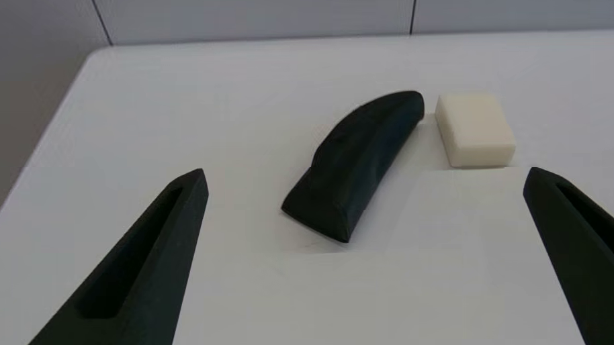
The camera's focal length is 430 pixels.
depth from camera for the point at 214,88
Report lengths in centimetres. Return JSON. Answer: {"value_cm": 52}
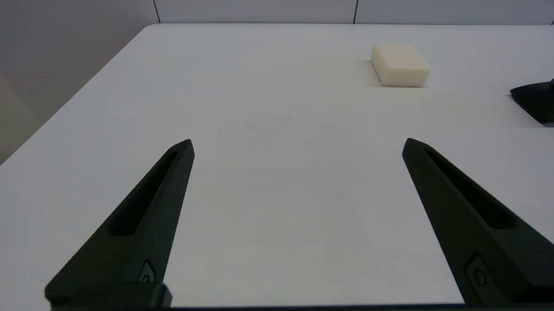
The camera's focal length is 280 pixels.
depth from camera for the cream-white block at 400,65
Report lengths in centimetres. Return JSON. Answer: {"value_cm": 37}
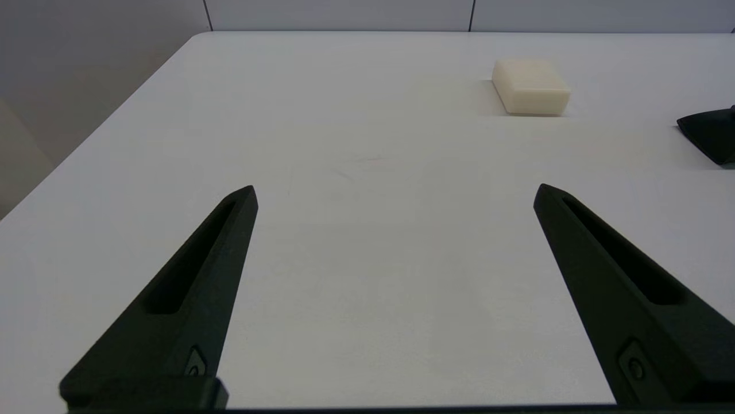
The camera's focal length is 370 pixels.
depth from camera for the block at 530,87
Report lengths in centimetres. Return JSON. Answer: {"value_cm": 37}
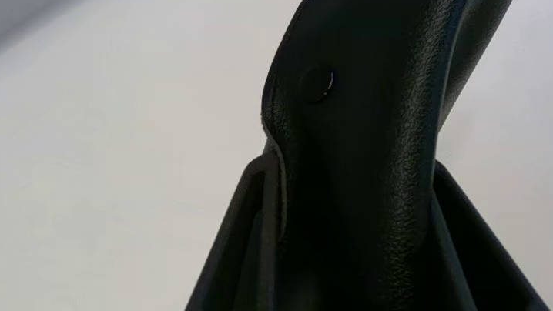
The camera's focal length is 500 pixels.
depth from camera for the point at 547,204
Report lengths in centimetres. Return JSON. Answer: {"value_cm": 33}
